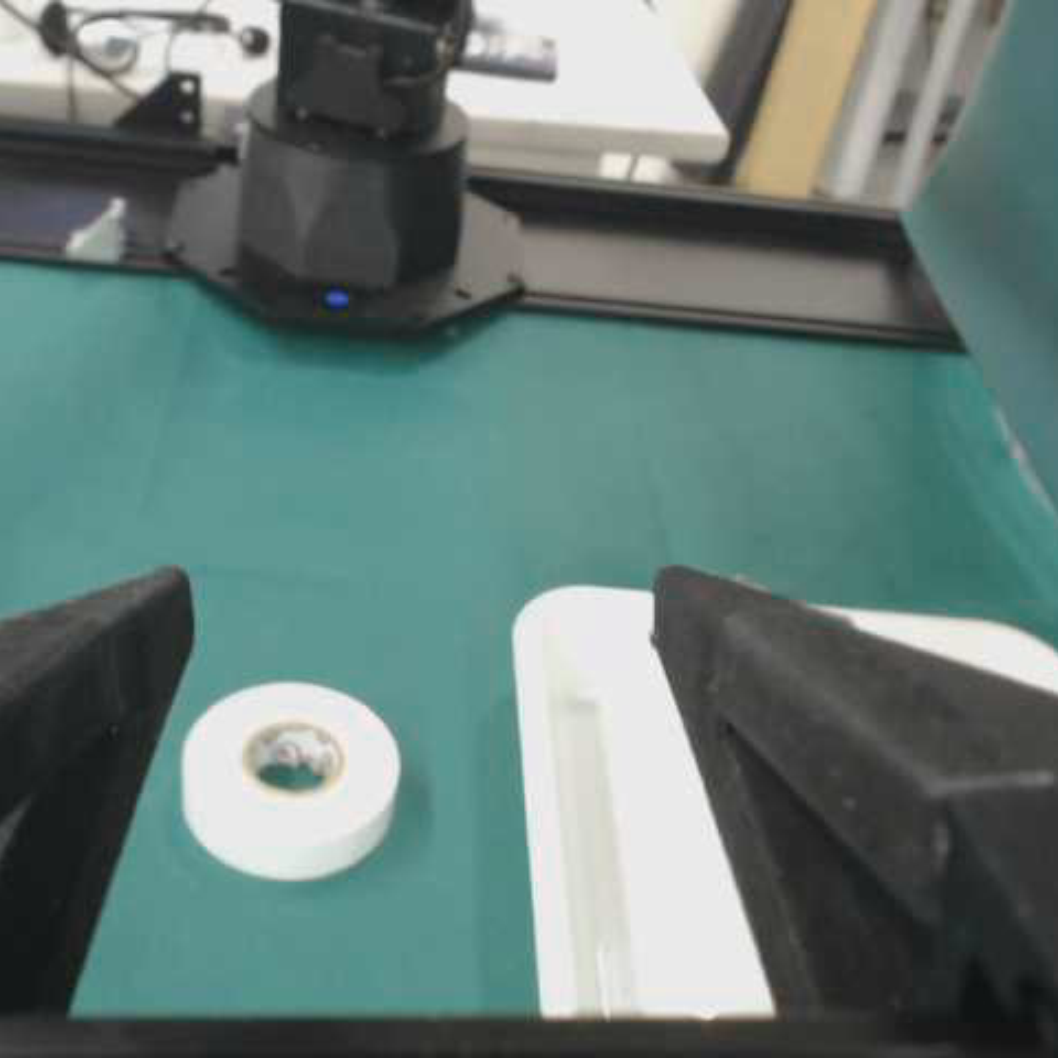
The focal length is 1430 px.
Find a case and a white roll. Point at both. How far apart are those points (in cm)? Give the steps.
Case: at (607, 882), depth ≈ 48.4 cm
White roll: at (292, 827), depth ≈ 46.7 cm
Offset across the image ≈ 10.7 cm
Depth offset = 48.4 − 46.7 = 1.7 cm
Total distance = √(offset across the image² + depth offset²) = √(10.7² + 1.7²) = 10.8 cm
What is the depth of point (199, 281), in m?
0.75
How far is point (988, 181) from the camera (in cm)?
78.5
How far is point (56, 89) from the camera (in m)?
1.03
